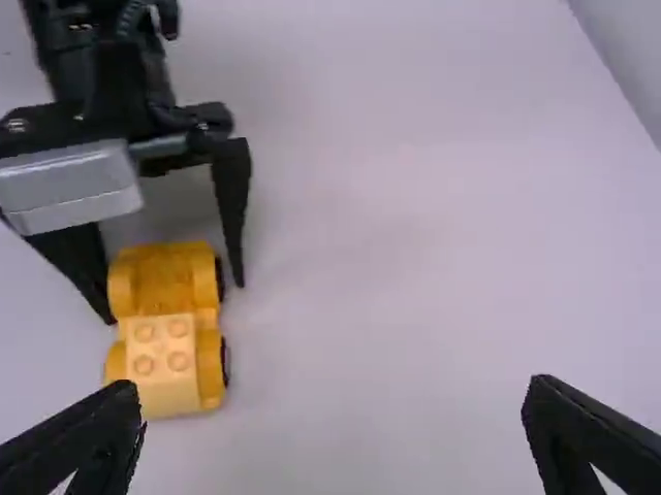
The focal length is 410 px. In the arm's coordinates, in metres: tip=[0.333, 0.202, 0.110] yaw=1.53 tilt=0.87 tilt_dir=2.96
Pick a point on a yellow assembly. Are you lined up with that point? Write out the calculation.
Yellow assembly: pixel (168, 350)
Going straight down, the gripper lands at: (293, 415)
Offset right in the image ≈ -0.063 m
Offset up in the image ≈ 0.028 m
Image right, in the arm's axes = (cos(yaw), sin(yaw)) = (cos(1.53), sin(1.53)) = (0.041, 0.999)
Image up, in the arm's axes = (-sin(yaw), cos(yaw)) = (-0.999, 0.041)
Move = offset right × image right + offset up × image up = -0.063 × (0.041, 0.999) + 0.028 × (-0.999, 0.041) = (-0.031, -0.062) m
Goal = tip + move = (0.333, 0.202) + (-0.031, -0.062) = (0.302, 0.140) m
Distance to move = √((-0.031)² + (-0.062)²) = 0.069 m
Lined up (within 0.02 m)? 0.069 ≥ 0.02, so no
